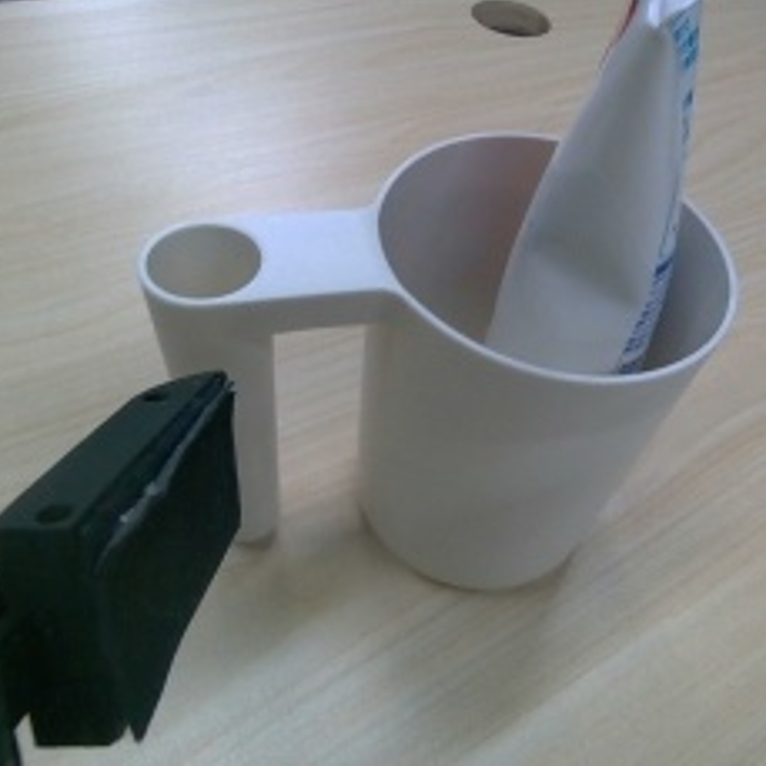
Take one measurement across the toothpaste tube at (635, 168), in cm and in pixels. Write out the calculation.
Physical span ≈ 2.2 cm
Endpoints: (559, 146), (680, 182)
Span in the image = √((680 − 559)² + (182 − 146)²) = 126 px
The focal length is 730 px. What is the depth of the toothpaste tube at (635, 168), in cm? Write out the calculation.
Depth = focal length × physical span / span in the image = 730 × 2.2 / 126 = 12.7 cm
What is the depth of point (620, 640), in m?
0.198
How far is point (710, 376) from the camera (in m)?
0.265
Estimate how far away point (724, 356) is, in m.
0.273
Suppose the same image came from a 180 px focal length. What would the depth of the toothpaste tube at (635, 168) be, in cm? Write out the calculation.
Depth = focal length × physical span / span in the image = 180 × 2.2 / 126 = 3.1 cm
